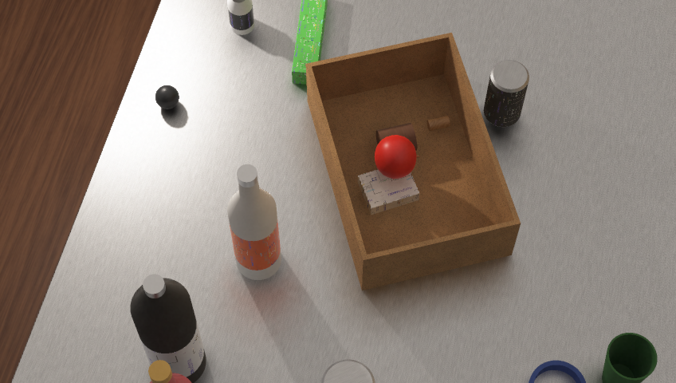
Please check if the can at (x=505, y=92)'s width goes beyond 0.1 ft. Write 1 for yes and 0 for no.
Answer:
1
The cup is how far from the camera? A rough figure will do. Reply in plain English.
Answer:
The range from the camera to the cup is 7 ft.
